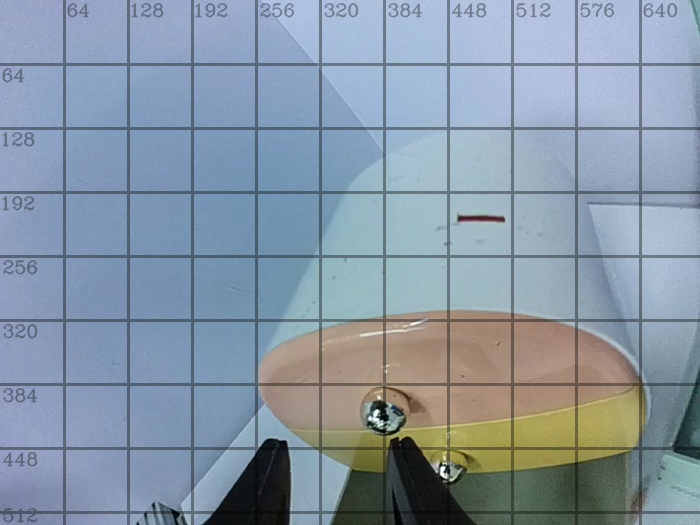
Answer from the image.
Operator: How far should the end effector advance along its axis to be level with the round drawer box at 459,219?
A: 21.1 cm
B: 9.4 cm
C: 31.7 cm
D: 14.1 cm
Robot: B
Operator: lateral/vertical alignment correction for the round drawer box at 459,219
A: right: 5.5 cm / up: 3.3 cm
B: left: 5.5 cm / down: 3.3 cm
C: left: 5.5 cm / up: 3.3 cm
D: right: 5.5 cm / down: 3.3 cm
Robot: A
